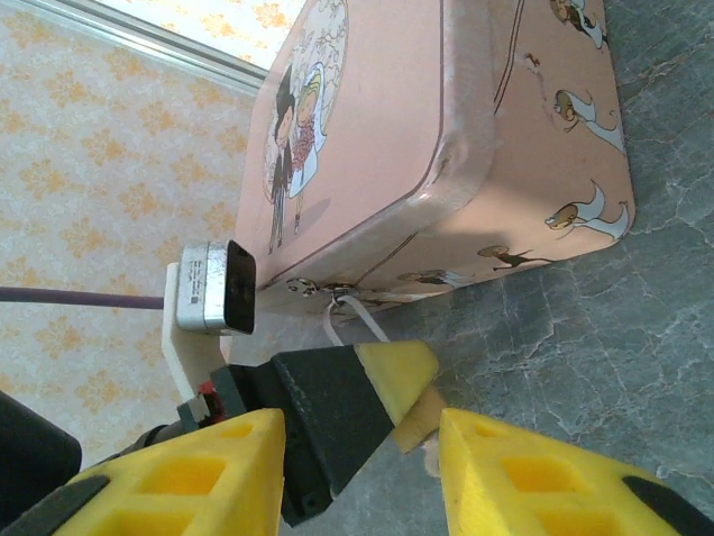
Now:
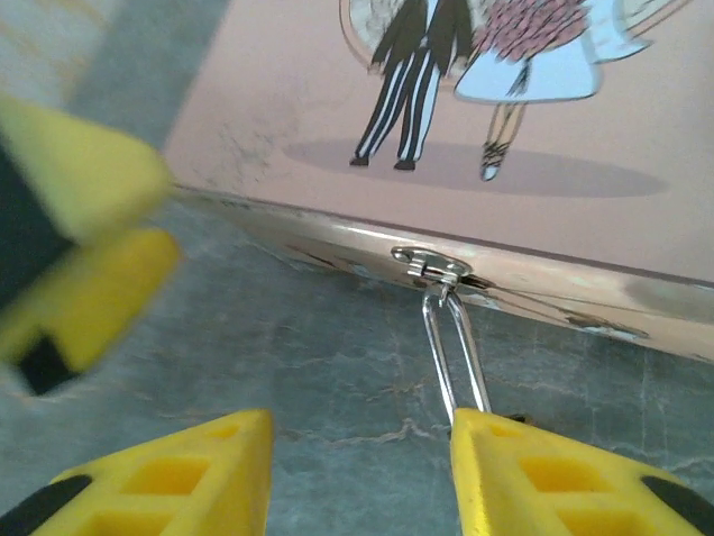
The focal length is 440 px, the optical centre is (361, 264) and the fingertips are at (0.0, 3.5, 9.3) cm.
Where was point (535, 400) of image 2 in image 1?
[457, 347]
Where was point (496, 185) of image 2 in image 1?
[299, 233]
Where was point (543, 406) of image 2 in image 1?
[461, 349]
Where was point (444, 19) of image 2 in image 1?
[285, 164]
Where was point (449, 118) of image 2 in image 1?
[288, 211]
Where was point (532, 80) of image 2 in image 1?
[304, 175]
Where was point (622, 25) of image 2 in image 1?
[321, 130]
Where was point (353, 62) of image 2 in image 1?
[267, 203]
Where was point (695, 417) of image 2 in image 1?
[532, 311]
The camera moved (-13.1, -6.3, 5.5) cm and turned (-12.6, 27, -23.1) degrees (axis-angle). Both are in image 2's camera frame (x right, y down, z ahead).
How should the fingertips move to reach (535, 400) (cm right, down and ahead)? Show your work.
Same point in image 1: (457, 347)
Lens distortion: small
With the camera's turn undone = (457, 347) rotated by (12.6, -27, 23.1) degrees = (229, 239)
Parallax in x = 229 - 535 = -306 px
Pixels from centre = 229 - 361 = -132 px
Depth = (focal length · move right - pixels from centre · move ahead) / parallax = (440 · (-13.1) - (-132) · 5.5) / (-306) = (-5764 - (-726)) / (-306) = -5038 / (-306) = 16.5 cm
Right of the camera = (x - centre x) · depth / focal length = (535 - 361) · 16.5 / 440 = 6.5 cm
Down from the camera = (y - centre y) · depth / focal length = (400 - 264) · 16.5 / 440 = 5.1 cm
Offset = (right, down, depth) - fingertips = (6.5, 5.1, 16.5) - (0.0, 3.5, 9.3) = (6.5, 1.6, 7.2) cm
Between the fingers? no
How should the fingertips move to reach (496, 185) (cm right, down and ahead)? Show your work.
Same point in image 1: (299, 233)
Lens distortion: small
With the camera's turn undone = (299, 233) rotated by (12.6, -27, 23.1) degrees = (95, 40)
Parallax in x = 95 - 496 = -401 px
Pixels from centre = 95 - 361 = -266 px
Depth = (focal length · move right - pixels from centre · move ahead) / parallax = (440 · (-13.1) - (-266) · 5.5) / (-401) = (-5764 - (-1463)) / (-401) = -4301 / (-401) = 10.7 cm
Right of the camera = (x - centre x) · depth / focal length = (496 - 361) · 10.7 / 440 = 3.3 cm
Down from the camera = (y - centre y) · depth / focal length = (185 - 264) · 10.7 / 440 = -1.9 cm
Offset = (right, down, depth) - fingertips = (3.3, -1.9, 10.7) - (0.0, 3.5, 9.3) = (3.3, -5.4, 1.4) cm
Between the fingers? no
